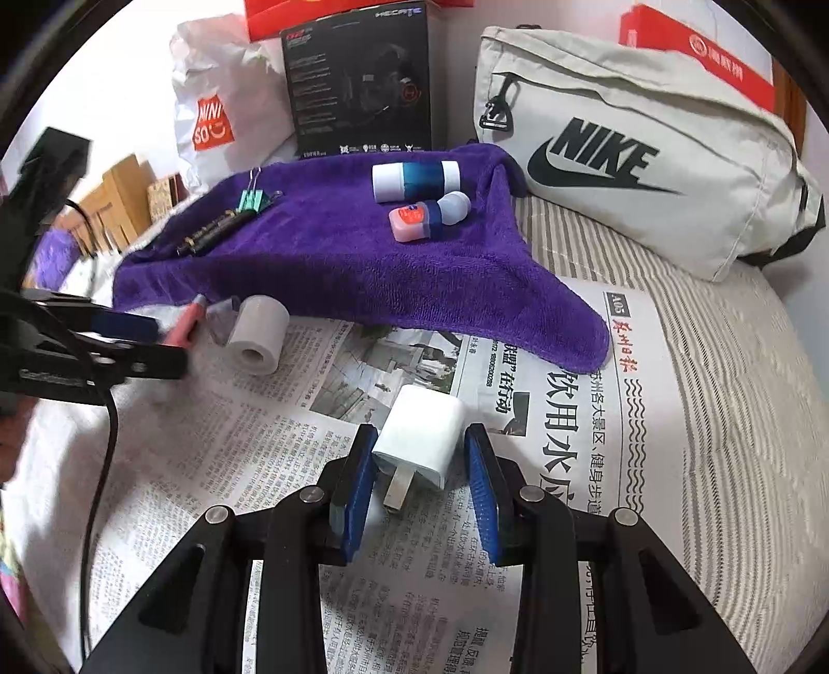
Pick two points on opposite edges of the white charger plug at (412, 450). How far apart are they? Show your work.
Actual size ≈ 2.5 cm
Edges: (377, 440), (449, 461)
Size in the image = √((449 - 377)² + (461 - 440)²) = 75 px
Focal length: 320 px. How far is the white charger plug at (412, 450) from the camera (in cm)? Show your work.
Depth = focal length · actual size / size in the image = 320 · 2.5 / 75 = 10.7 cm
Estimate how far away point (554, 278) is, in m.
0.132
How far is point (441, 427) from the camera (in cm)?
10.4
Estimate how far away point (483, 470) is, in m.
0.086
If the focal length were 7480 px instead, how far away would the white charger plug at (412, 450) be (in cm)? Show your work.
Depth = focal length · actual size / size in the image = 7480 · 2.5 / 75 = 249.3 cm
